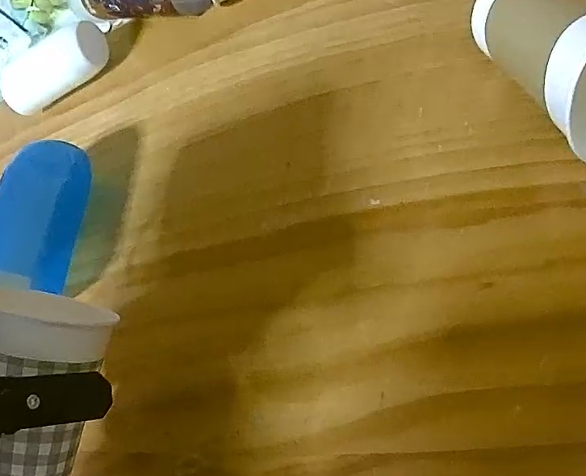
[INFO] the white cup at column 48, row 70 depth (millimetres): 377
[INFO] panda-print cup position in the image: Panda-print cup not found
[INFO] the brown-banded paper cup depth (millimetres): 167
